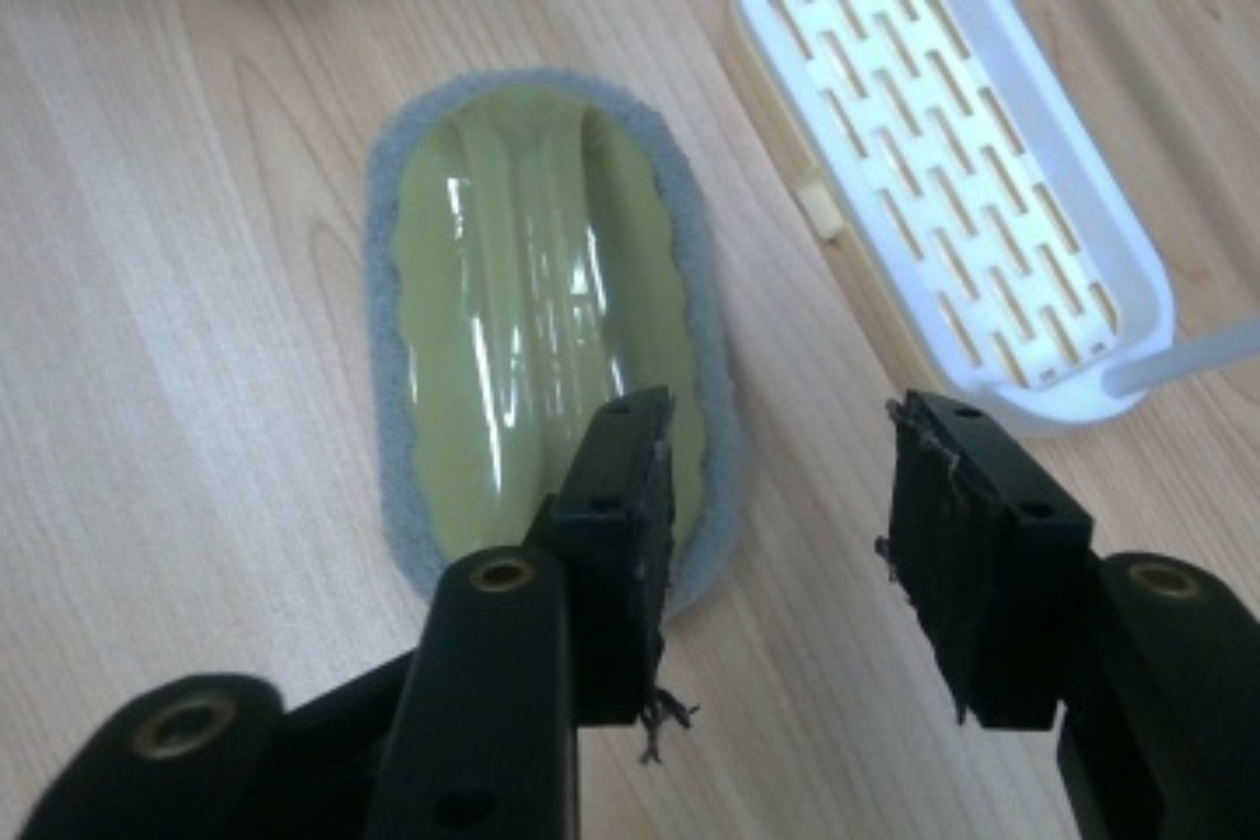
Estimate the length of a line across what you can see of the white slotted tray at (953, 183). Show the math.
Actual size ≈ 7.1 cm
Opposite edges: (852, 247), (1081, 127)
Size in pixels = √((1081 - 852)² + (247 - 127)²) = 259 px
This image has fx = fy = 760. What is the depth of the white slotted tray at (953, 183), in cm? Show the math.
Distance = focal length · actual size / size in pixels = 760 · 7.1 / 259 = 20.8 cm
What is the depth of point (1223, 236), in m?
0.236
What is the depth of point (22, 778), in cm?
15.9
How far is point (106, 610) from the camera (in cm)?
16.7
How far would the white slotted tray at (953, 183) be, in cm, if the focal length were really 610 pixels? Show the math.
Distance = focal length · actual size / size in pixels = 610 · 7.1 / 259 = 16.7 cm
